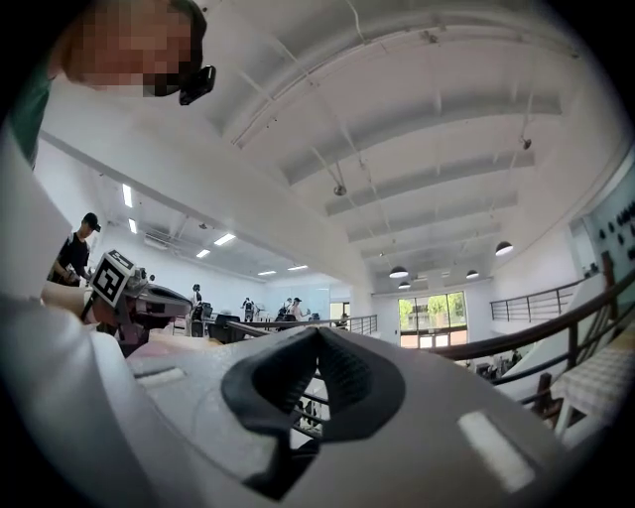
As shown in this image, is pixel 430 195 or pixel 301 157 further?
pixel 430 195

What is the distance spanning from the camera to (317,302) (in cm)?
636.3

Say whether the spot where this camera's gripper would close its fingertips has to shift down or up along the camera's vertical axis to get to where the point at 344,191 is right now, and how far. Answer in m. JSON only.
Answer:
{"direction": "up", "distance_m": 0.974}

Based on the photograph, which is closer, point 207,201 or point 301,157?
point 207,201

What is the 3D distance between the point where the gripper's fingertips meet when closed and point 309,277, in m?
6.776

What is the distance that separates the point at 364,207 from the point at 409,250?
2899mm

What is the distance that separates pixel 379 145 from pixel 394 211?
2.342 metres

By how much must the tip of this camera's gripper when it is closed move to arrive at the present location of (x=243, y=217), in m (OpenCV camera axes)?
(-1.121, -0.569, 1.982)

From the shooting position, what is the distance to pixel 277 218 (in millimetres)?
2710

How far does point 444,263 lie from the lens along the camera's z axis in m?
5.522

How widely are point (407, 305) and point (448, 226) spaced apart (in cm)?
449.9

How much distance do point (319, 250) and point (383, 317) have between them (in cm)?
594.7

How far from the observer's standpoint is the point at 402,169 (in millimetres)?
2658

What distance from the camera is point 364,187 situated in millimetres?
3224

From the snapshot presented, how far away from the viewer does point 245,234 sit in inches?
83.45

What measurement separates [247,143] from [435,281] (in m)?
7.959

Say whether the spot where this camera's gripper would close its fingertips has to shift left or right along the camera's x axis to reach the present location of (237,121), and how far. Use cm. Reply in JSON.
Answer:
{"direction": "left", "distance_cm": 112.8}

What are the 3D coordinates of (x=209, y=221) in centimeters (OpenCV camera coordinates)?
(-145.9, -40.7, 173.5)

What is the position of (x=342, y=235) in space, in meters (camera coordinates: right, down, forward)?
(0.845, -0.570, 5.137)

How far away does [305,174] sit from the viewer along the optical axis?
2725 mm

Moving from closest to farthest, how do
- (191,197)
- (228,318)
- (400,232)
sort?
(191,197) < (228,318) < (400,232)

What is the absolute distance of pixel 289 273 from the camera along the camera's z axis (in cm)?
684.0

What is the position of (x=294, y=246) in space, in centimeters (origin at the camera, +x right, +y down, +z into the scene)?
(-49.8, -11.2, 303.3)

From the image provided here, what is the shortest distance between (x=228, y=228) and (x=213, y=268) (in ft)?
17.224

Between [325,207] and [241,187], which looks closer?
[241,187]

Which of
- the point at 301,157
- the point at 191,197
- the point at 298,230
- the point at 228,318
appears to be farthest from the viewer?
the point at 298,230

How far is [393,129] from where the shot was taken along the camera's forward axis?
1828mm
